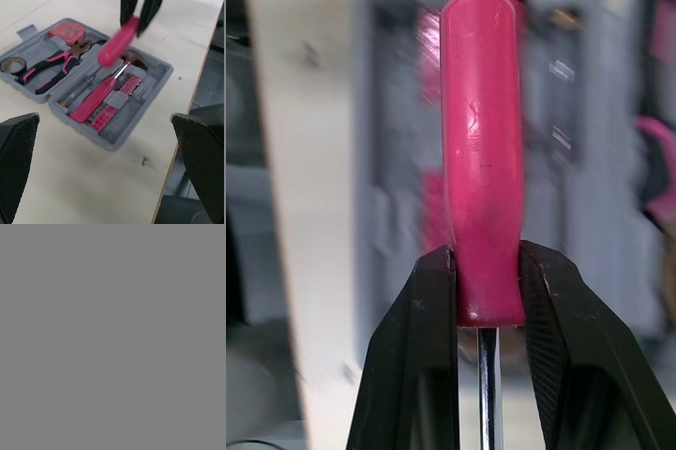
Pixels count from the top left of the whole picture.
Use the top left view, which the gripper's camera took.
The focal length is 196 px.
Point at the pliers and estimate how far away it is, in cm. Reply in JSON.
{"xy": [59, 77], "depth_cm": 31.0}
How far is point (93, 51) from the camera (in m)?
0.351
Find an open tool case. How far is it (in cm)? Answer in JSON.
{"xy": [127, 124], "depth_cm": 27.3}
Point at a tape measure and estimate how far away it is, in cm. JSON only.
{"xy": [65, 33], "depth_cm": 37.3}
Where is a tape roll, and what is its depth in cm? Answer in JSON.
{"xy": [11, 64], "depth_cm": 32.6}
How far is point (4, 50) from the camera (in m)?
0.360
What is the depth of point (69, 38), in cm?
36.5
